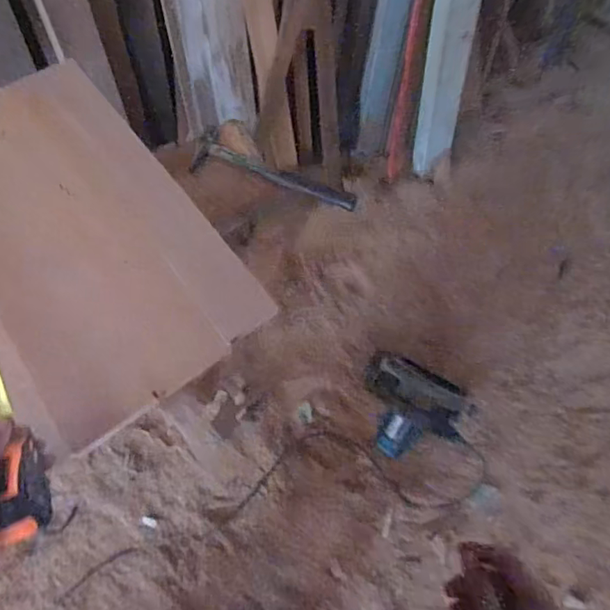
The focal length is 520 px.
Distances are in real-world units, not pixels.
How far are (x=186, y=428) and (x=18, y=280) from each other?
0.793 m

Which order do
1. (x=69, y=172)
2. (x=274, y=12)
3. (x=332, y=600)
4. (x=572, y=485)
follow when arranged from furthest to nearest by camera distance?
(x=572, y=485)
(x=332, y=600)
(x=274, y=12)
(x=69, y=172)

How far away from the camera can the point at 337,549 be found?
4.303 ft

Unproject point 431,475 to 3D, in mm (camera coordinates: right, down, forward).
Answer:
(305, 409, 1389)

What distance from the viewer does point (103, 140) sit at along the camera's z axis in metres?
0.711

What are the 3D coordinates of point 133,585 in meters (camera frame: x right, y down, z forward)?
(-0.386, 0.615, 1.228)

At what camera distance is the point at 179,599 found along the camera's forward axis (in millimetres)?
1234

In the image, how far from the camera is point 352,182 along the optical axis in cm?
163.5

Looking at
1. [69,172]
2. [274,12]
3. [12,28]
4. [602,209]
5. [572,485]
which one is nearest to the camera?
[69,172]

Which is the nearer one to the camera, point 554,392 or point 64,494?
point 64,494

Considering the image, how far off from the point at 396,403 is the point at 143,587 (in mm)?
721

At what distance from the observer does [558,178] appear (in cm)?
188.2

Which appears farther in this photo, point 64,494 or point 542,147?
point 542,147

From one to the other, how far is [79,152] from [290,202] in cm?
90.9

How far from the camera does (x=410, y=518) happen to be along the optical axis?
1.361 meters

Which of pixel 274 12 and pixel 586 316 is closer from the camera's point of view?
pixel 274 12

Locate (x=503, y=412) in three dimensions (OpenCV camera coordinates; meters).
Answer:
(0.533, 0.281, 1.522)

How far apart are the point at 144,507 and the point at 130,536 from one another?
6.5 cm

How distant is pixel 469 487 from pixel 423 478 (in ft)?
0.368

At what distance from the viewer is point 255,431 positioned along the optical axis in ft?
4.411

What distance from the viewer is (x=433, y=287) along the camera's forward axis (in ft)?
5.155

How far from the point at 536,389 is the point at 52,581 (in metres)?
1.275

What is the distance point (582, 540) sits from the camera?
4.735 feet
